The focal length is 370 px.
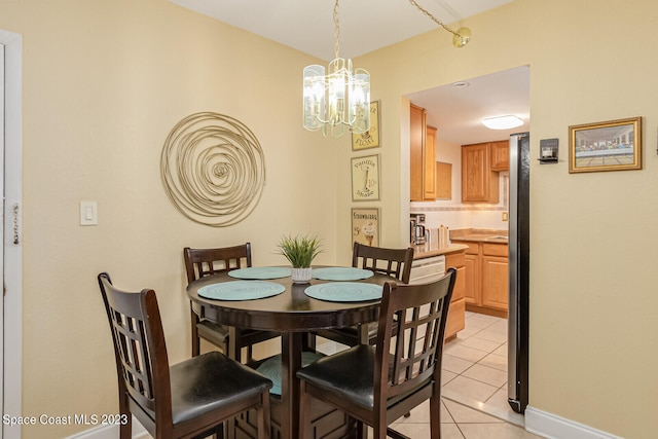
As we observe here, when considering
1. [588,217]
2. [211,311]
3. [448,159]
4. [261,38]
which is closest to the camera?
[211,311]

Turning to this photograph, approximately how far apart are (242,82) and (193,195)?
0.89 meters

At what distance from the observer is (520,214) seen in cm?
219

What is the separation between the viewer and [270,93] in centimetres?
279

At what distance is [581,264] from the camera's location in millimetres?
1956

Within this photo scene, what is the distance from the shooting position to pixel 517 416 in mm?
2211

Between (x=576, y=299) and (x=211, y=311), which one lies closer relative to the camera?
(x=211, y=311)

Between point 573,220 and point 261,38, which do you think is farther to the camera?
point 261,38

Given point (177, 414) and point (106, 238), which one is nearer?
point (177, 414)

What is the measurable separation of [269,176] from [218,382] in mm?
1664

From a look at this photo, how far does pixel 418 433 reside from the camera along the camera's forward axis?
209cm

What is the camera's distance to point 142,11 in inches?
83.0

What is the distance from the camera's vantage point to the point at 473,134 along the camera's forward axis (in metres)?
4.46

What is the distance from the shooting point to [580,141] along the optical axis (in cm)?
194

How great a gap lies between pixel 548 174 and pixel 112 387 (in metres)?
2.67

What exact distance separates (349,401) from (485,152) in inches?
171

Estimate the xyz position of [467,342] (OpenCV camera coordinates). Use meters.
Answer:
(1.31, 1.17, 3.49)

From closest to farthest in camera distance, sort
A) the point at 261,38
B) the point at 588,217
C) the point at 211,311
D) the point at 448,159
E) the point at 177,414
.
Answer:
the point at 177,414, the point at 211,311, the point at 588,217, the point at 261,38, the point at 448,159

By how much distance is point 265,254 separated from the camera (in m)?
2.77

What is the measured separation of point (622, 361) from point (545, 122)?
4.23 ft

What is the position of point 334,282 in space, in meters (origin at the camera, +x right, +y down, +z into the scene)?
(0.03, 0.33, 1.91)

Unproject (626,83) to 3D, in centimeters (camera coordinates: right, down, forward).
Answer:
(146, -67, 181)

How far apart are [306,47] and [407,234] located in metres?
1.68
